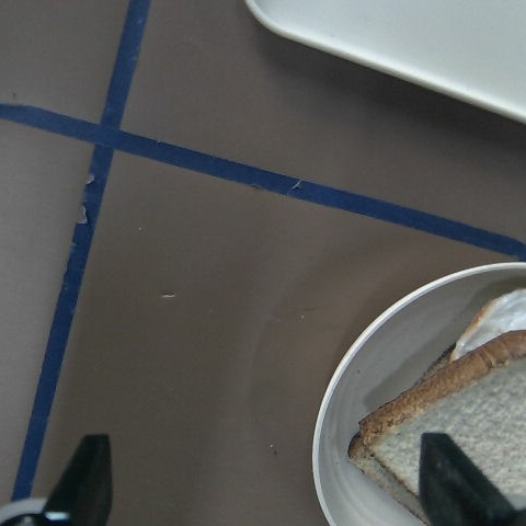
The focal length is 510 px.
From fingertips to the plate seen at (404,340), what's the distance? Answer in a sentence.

It's 14.2cm.

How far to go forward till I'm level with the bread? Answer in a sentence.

It's 9.3cm.

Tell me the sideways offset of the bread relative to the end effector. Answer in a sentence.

It's 12.8cm right.

